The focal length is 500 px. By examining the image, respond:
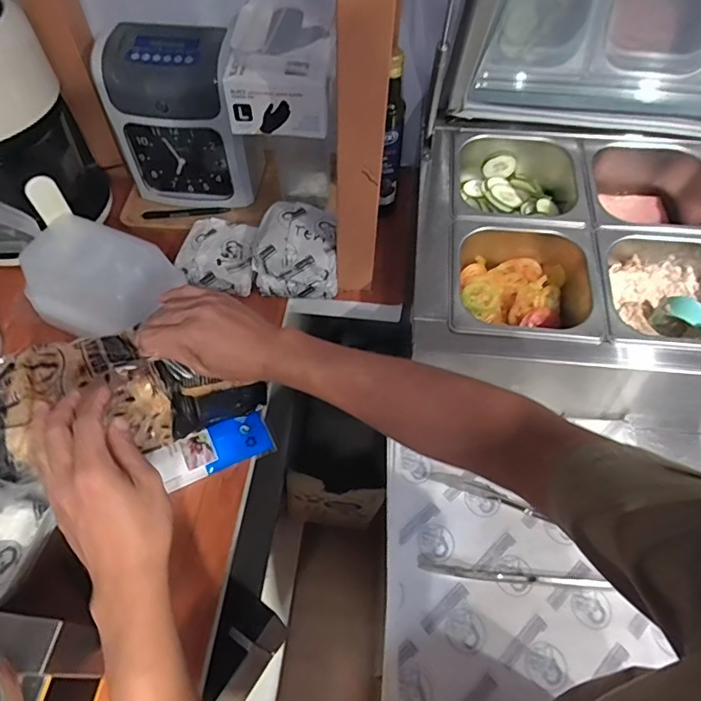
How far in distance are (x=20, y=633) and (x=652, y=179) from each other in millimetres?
916

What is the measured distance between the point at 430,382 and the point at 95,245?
43.8 cm

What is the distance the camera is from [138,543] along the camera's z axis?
0.343 meters

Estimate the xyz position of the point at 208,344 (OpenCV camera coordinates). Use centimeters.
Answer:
(-12.6, -0.5, 43.8)

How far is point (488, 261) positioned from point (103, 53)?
22.60 inches

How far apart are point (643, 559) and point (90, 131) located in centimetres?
88.8

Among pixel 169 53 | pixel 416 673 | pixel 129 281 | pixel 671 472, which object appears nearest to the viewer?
pixel 671 472

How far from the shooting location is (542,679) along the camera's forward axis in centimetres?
50.0

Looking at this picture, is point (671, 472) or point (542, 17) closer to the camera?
point (671, 472)

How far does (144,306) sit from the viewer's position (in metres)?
0.579

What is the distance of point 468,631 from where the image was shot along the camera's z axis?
52.4cm

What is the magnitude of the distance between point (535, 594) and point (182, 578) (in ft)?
1.243

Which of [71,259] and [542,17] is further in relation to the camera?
[542,17]

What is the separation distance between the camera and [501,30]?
75.0 centimetres

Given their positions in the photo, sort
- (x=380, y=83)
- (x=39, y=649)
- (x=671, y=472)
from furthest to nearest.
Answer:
(x=380, y=83)
(x=39, y=649)
(x=671, y=472)

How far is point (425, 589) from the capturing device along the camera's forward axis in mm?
543

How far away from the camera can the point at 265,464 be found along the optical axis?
94.5 cm

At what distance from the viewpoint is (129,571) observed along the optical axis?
0.338 meters

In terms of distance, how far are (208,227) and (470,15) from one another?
41.9 centimetres

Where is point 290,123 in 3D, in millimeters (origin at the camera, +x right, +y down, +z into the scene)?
(-69, -260, 567)

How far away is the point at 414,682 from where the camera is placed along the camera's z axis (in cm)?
50.1

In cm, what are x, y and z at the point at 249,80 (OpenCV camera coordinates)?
(-10.9, -29.2, 53.7)

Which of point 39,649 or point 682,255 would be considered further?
point 682,255
